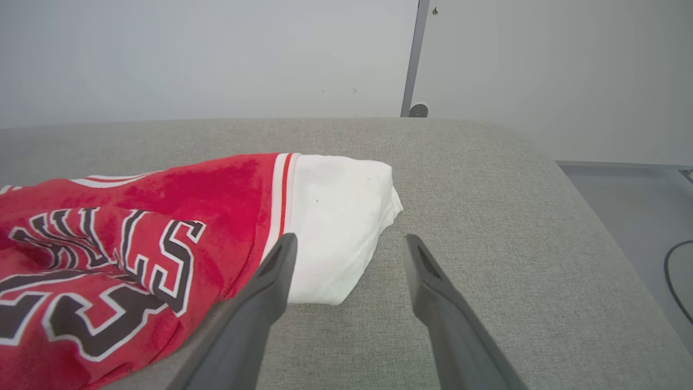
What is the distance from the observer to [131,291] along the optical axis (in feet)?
0.518

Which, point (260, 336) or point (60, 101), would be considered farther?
point (60, 101)

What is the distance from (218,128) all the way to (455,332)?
1.220 ft

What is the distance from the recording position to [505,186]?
0.947 feet

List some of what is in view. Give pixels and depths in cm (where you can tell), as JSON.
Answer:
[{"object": "black cable", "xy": [666, 272]}, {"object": "dark upright post", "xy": [411, 59], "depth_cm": 50.6}]

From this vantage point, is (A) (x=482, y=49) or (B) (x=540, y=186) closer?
(B) (x=540, y=186)

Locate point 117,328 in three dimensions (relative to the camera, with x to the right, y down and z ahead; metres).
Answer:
(-0.127, 0.074, 0.145)

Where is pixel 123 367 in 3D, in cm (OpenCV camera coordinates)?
(-13.0, 10.1, 15.1)

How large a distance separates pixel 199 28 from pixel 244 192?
15.88 inches

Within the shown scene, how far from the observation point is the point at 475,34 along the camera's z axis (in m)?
0.509

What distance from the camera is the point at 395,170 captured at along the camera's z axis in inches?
11.75

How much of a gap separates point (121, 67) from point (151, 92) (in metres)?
0.061

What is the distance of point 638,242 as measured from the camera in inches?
26.22

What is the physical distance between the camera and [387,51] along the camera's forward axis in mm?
489

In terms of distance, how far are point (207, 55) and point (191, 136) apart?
235 millimetres

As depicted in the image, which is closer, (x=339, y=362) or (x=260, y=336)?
(x=260, y=336)

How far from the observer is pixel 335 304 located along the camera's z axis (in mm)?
191

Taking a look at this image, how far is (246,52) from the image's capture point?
0.480m
